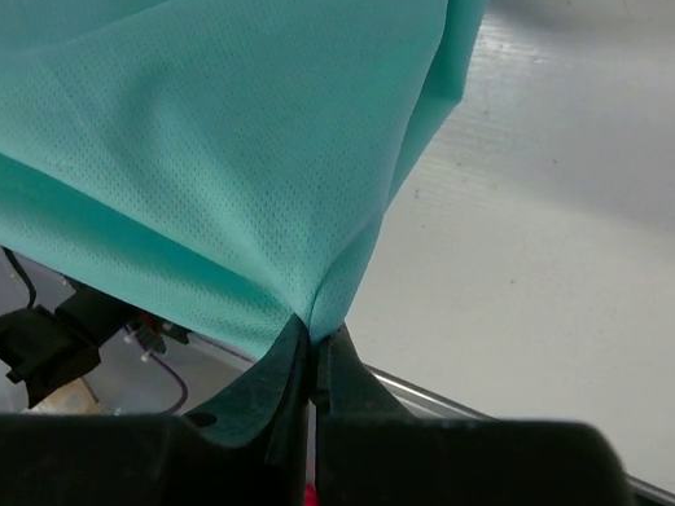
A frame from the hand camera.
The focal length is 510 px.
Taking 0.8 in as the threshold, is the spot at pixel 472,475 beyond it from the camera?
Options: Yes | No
Yes
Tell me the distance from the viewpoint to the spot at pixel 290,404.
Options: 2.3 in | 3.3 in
3.3 in
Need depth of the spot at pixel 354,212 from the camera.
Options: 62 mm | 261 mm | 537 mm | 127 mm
127 mm
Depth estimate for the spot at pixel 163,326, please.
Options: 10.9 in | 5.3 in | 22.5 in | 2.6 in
22.5 in
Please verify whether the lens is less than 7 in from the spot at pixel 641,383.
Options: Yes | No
No
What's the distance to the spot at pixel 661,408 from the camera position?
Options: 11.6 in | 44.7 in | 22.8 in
11.6 in
